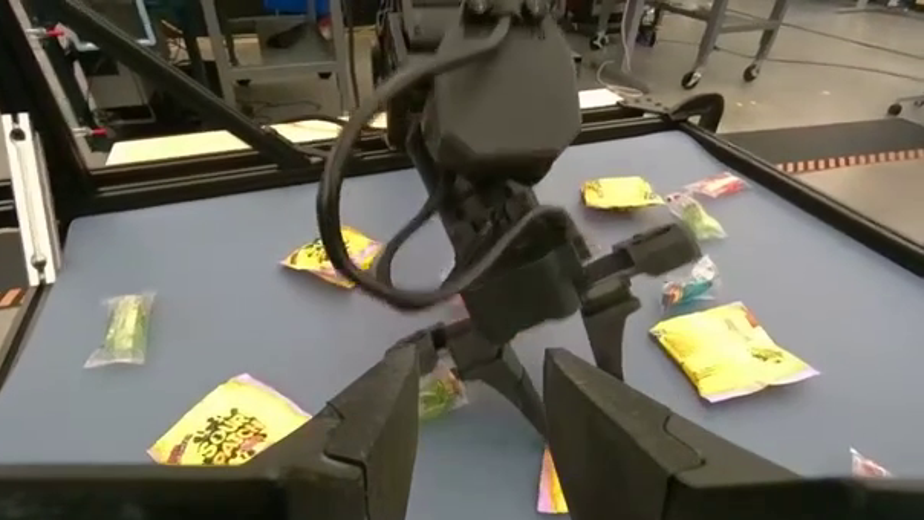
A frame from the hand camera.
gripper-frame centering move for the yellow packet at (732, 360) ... 19.3cm right, then 11.9cm down
